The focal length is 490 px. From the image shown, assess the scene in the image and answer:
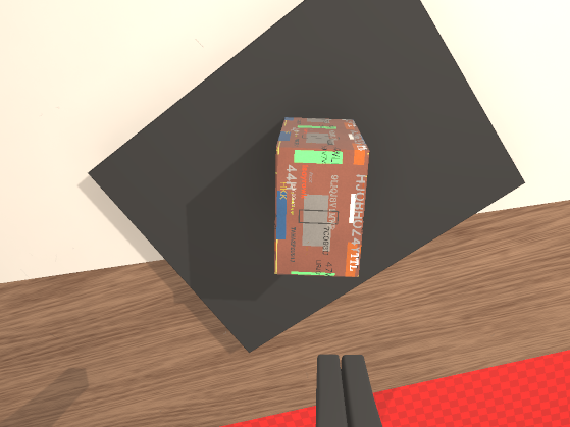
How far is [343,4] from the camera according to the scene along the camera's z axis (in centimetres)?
27.6

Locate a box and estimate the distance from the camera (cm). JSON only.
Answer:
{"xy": [319, 198], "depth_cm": 22.2}

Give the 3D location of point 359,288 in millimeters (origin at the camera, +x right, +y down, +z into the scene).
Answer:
(56, 56, 364)

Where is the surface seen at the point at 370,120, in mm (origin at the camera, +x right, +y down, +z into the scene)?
(51, -55, 296)

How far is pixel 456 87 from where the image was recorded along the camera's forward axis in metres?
0.288

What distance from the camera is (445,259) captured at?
0.353 meters

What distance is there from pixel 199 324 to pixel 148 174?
13.0cm

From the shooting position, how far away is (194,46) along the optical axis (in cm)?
31.2

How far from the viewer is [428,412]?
4.375 feet

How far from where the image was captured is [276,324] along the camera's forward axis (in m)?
0.346

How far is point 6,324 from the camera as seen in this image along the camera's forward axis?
0.389m

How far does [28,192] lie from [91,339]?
124 millimetres

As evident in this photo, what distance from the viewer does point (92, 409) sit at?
413 mm

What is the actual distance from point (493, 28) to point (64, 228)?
313 millimetres
